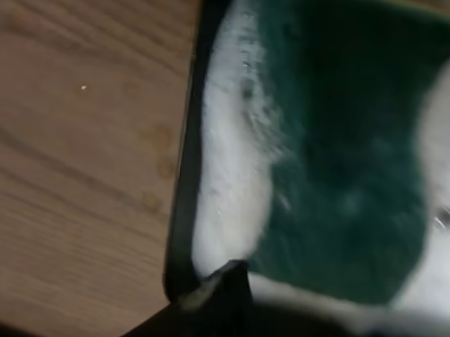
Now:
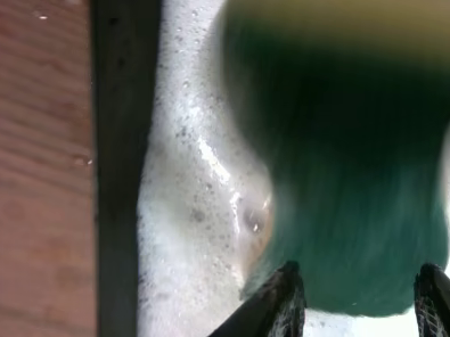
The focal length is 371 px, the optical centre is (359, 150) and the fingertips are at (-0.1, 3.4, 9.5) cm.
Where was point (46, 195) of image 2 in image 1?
[158, 78]
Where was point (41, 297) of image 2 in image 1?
[142, 182]
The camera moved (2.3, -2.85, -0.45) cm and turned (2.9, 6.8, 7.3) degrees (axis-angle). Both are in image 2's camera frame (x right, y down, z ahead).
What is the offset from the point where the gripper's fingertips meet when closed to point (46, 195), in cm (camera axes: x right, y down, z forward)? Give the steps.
In image 1: (158, 78)
Lens distortion: small
With the camera's turn undone = (158, 78) rotated by (-2.9, -6.8, -7.3) degrees = (92, 123)
Parallax in y = 123 - 195 = -72 px
Pixels from centre = 123 - 150 = -27 px
Depth = (focal length * move down - pixels from centre * move ahead) / parallax = (371 * (-2.85) - (-27) * (-0.45)) / (-72) = (-1057.35 - 12.15) / (-72) = -1069.5 / (-72) = 14.9 cm
Right of the camera: about -12.8 cm
Down from the camera: about 1.8 cm
Offset = (right, down, depth) - fingertips = (-12.8, 1.8, 14.9) - (-0.1, 3.4, 9.5) = (-12.7, -1.6, 5.4) cm
Between the fingers? no
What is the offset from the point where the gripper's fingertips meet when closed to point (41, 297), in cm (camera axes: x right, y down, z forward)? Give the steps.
In image 1: (142, 182)
Lens distortion: small
With the camera's turn undone = (142, 182) rotated by (-2.9, -6.8, -7.3) degrees = (84, 237)
Parallax in y = 237 - 297 = -60 px
Pixels from centre = 237 - 150 = 87 px
Depth = (focal length * move down - pixels from centre * move ahead) / parallax = (371 * (-2.85) - 87 * (-0.45)) / (-60) = (-1057.35 - (-39.15)) / (-60) = -1018.2 / (-60) = 17.0 cm
Right of the camera = (x - centre x) * depth / focal length = (41 - 359) * 17.0 / 371 = -14.6 cm
Down from the camera = (y - centre y) * depth / focal length = (297 - 150) * 17.0 / 371 = 6.7 cm
Offset = (right, down, depth) - fingertips = (-14.6, 6.7, 17.0) - (-0.1, 3.4, 9.5) = (-14.5, 3.3, 7.5) cm
Between the fingers? no
